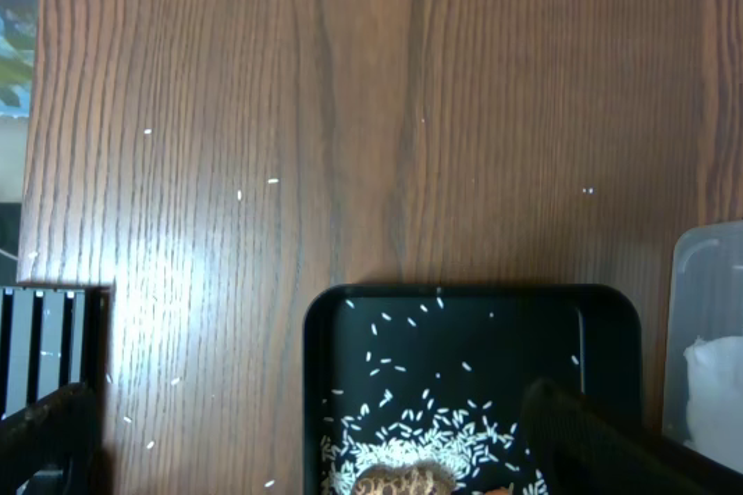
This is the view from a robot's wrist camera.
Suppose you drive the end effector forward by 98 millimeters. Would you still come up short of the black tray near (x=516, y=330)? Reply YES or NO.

YES.

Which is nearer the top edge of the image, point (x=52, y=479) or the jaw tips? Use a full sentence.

The jaw tips are nearer the top of the image than point (x=52, y=479).

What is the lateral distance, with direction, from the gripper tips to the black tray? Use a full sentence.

Compared with the fingertips, the black tray sits off to the side by 132 millimeters to the right.

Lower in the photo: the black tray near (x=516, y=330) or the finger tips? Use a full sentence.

In the photo, the finger tips appear lower than the black tray near (x=516, y=330).

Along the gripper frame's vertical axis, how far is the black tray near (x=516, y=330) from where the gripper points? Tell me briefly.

It's 102 millimeters down in the gripper's frame.

